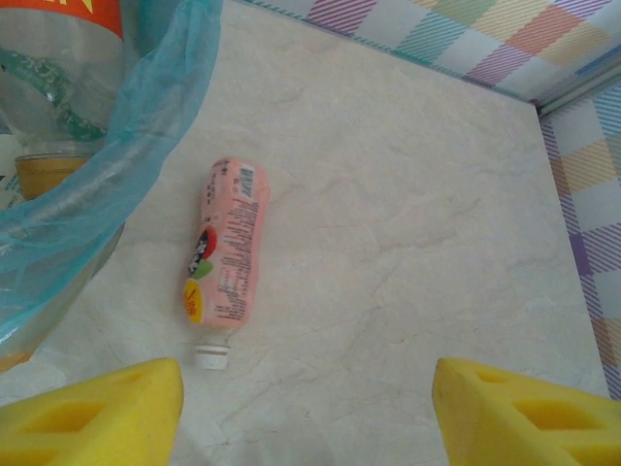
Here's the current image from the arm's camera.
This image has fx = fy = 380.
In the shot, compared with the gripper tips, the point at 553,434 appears lower.
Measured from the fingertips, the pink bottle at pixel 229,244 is 275 millimetres away.
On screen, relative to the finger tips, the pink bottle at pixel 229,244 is higher.
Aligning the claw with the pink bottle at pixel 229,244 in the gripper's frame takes 71 millimetres left and 93 millimetres down.
